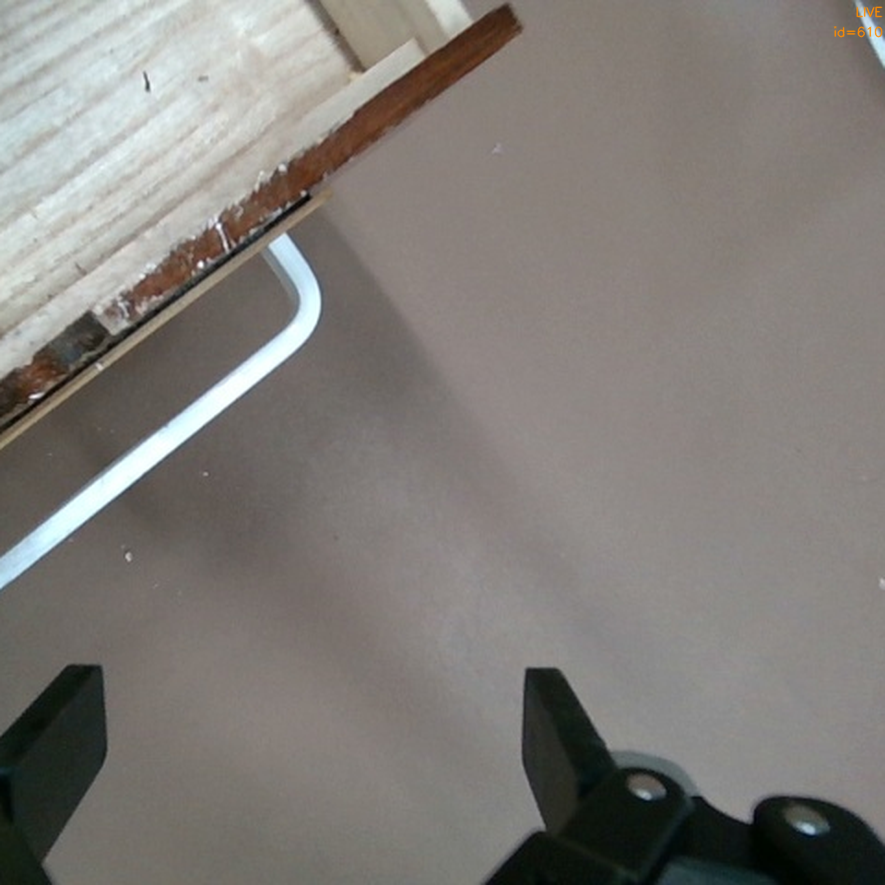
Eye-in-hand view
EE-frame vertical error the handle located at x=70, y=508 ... 38 mm up
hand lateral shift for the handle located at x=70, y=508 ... 81 mm to the left
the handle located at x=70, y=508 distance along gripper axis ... 69 mm
